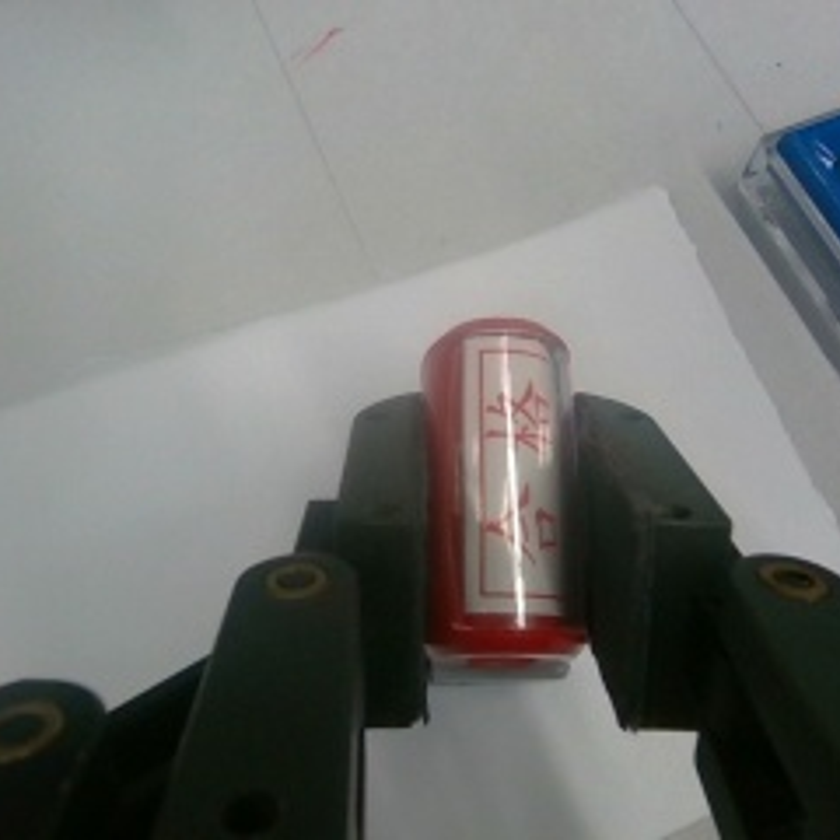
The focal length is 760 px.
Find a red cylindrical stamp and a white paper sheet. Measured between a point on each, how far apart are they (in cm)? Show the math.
Red cylindrical stamp: at (505, 631), depth ~ 8.3 cm
White paper sheet: at (134, 484), depth ~ 13.6 cm
Difference across the image ~ 6.2 cm
Depth difference = 13.6 - 8.3 = 5.3 cm
Total distance = sqrt(difference across the image**2 + depth difference**2) = sqrt(6.2**2 + 5.3**2) = 8.2 cm
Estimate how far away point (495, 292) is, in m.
0.151
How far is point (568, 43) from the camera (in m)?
0.173
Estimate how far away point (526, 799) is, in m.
0.120
